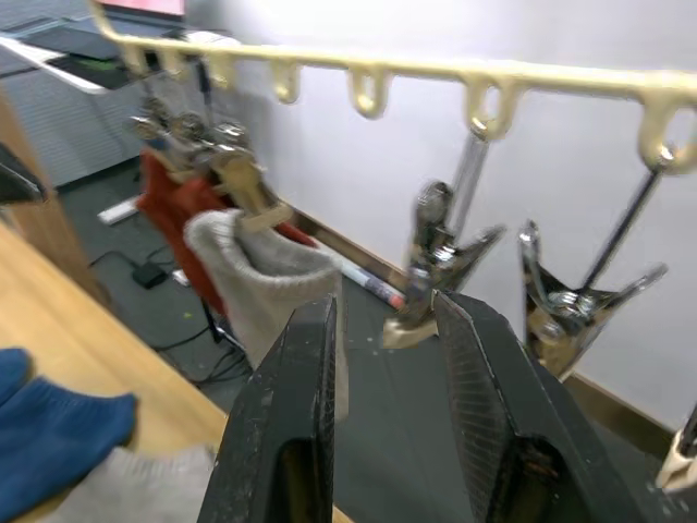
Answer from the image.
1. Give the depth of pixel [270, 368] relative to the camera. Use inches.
2.8 in or so.
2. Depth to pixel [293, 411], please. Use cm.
Pixel [293, 411] sits about 6.4 cm away.
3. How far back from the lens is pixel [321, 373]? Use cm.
Close to 7.0 cm.
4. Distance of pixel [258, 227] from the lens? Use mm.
The depth is 227 mm.
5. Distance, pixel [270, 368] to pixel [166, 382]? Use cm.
29.9 cm or so.
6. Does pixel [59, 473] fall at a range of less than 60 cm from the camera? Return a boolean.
true
